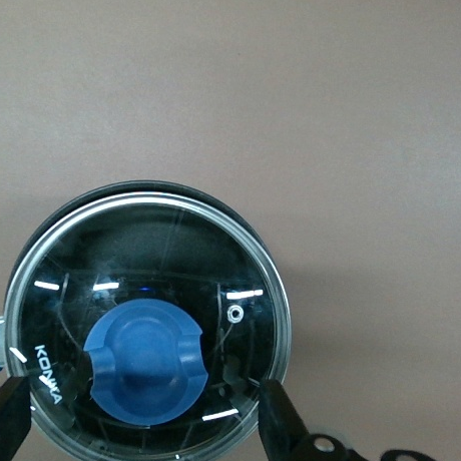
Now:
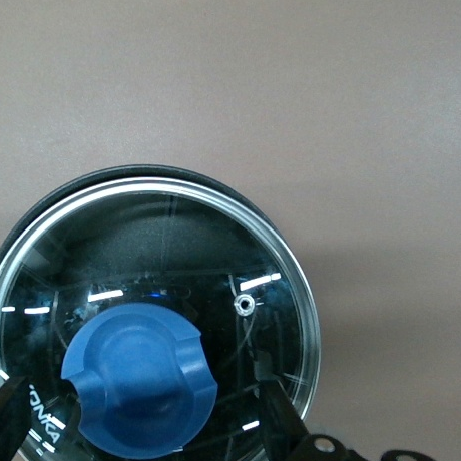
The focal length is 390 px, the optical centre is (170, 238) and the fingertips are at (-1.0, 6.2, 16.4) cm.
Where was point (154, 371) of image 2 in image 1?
[157, 356]
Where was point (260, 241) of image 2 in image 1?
[253, 260]
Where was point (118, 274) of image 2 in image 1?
[122, 267]
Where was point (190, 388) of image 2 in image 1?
[185, 374]
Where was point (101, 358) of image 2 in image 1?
[117, 339]
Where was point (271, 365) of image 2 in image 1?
[238, 369]
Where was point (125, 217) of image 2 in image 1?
[136, 220]
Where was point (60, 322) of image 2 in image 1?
[67, 301]
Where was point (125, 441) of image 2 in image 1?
[126, 408]
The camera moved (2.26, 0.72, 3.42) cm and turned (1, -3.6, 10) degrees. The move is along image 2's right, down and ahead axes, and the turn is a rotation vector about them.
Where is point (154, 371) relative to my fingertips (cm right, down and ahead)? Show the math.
Same point in image 1: (157, 356)
Lens distortion: small
Corrected for the turn = (157, 356) rotated by (-1, 3.6, -10) degrees = (203, 362)
Disparity in x = 203 - 154 = 49 px
Pixels from centre = 203 - 170 = 33 px
Depth = (focal length * move right - pixels from centre * move ahead) / disparity = (390 * 2.26 - 33 * 3.42) / 49 = (881.4 - 112.86) / 49 = 768.54 / 49 = 15.7 cm
Right of the camera = (x - centre x) * depth / focal length = (154 - 170) * 15.7 / 390 = -0.6 cm
Down from the camera = (y - centre y) * depth / focal length = (371 - 238) * 15.7 / 390 = 5.4 cm
From the fingertips = (right, down, depth) - fingertips = (-0.6, 5.4, 15.7) - (-1.0, 6.2, 16.4) = (0.4, -0.8, -0.7) cm
Would the fingertips close on that exact spot? yes
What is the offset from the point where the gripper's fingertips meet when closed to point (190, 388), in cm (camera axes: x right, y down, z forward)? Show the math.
Same point in image 1: (185, 374)
Lens distortion: small
Corrected for the turn = (185, 374) rotated by (-1, 3.6, -10) degrees = (234, 376)
Disparity in x = 234 - 190 = 44 px
Pixels from centre = 234 - 170 = 64 px
Depth = (focal length * move right - pixels from centre * move ahead) / disparity = (390 * 2.26 - 64 * 3.42) / 44 = (881.4 - 218.88) / 44 = 662.52 / 44 = 15.1 cm
Right of the camera = (x - centre x) * depth / focal length = (190 - 170) * 15.1 / 390 = 0.8 cm
Down from the camera = (y - centre y) * depth / focal length = (388 - 238) * 15.1 / 390 = 5.8 cm
From the fingertips = (right, down, depth) - fingertips = (0.8, 5.8, 15.1) - (-1.0, 6.2, 16.4) = (1.8, -0.4, -1.3) cm
Would the fingertips close on that exact spot? yes
